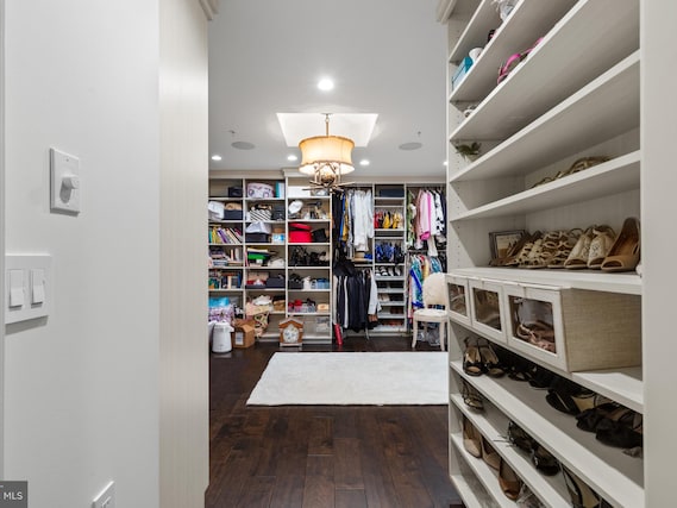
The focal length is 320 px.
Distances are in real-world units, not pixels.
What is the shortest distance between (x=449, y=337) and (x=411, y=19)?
1688 mm

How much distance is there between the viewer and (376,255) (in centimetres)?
489

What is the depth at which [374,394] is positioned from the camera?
8.95 feet

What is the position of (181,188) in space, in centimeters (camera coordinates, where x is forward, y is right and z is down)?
(115, -58, -24)

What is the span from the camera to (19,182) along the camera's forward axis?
1.65ft

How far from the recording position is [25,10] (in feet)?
1.65

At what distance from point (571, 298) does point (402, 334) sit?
421cm

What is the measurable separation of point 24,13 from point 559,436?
1.53 meters

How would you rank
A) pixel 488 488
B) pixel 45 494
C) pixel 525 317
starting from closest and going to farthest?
pixel 45 494
pixel 525 317
pixel 488 488

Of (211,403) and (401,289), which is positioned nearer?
(211,403)

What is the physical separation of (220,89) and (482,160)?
77.8 inches

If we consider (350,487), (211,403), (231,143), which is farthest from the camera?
(231,143)

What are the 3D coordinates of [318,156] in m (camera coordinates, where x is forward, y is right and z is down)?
(2.87, -0.19, -0.88)

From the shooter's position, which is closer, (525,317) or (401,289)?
(525,317)

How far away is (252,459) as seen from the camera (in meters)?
1.84

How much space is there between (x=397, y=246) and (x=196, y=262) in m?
3.93

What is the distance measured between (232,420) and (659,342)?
7.87ft

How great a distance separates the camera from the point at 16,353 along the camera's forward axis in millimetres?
489

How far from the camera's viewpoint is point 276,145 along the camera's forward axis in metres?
3.57

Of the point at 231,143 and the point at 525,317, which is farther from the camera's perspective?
the point at 231,143

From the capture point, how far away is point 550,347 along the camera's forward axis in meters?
0.93

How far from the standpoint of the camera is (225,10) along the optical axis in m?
1.62

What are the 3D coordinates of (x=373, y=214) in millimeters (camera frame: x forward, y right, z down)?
(4787, 504, -582)
